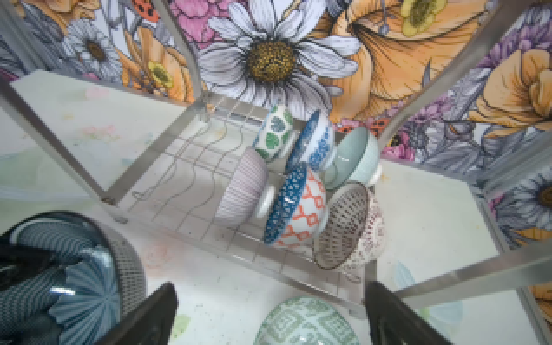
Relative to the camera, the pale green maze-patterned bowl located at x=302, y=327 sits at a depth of 24.3 cm.
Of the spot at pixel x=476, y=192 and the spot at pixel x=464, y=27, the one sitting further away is the spot at pixel x=476, y=192.
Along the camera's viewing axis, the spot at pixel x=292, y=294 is 27.6 cm out.
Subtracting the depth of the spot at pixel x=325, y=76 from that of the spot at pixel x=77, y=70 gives 14.4 cm.
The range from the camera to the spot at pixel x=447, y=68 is 22.0 cm.
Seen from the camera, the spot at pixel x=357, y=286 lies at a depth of 29.2 cm.
